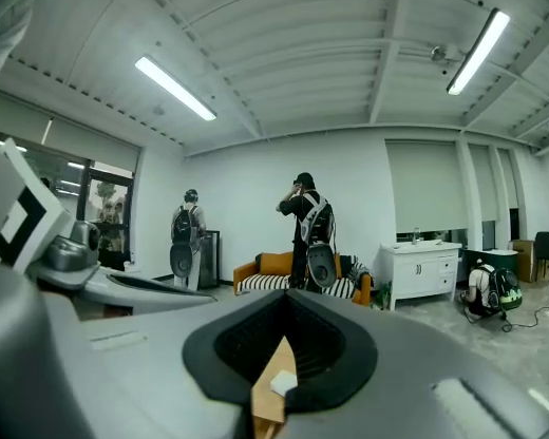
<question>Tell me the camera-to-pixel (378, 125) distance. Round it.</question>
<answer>It's about 6 feet away.</answer>
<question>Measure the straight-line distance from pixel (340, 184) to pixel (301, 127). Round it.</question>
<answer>approx 4 feet</answer>
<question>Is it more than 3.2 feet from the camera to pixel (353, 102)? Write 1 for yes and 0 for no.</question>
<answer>1</answer>
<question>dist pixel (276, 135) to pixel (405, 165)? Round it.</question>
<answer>roughly 7 feet</answer>
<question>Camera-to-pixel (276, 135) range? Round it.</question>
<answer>Pixel (276, 135) sits about 8 feet away.</answer>
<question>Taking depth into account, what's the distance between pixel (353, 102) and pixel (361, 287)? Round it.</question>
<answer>Straight line: 8 feet.</answer>
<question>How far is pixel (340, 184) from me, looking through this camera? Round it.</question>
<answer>Approximately 7 feet.</answer>
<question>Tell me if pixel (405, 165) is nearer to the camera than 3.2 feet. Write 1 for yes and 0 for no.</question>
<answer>0</answer>
